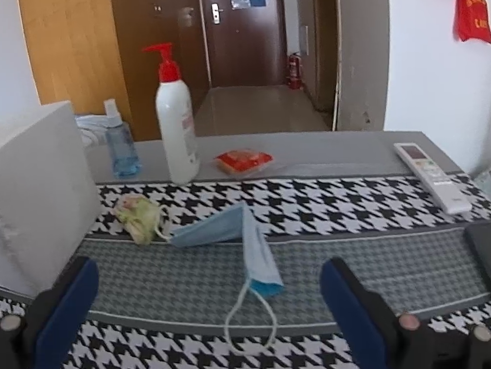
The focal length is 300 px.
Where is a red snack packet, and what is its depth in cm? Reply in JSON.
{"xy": [244, 160], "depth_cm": 42.5}
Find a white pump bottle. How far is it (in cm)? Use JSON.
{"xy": [176, 134], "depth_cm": 39.6}
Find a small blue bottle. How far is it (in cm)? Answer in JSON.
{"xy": [123, 149], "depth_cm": 45.4}
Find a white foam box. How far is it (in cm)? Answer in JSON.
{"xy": [13, 197], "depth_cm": 23.2}
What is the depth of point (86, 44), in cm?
132.1
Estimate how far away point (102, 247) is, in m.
0.333
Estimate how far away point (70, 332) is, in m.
0.080
